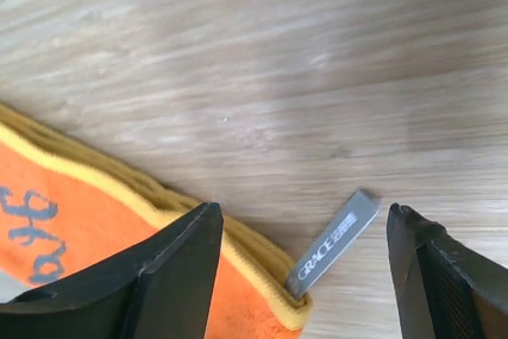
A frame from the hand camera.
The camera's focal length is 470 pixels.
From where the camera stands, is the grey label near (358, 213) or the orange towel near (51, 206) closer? grey label
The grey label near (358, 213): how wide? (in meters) 0.012
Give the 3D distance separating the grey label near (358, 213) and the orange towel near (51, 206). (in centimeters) 17.7
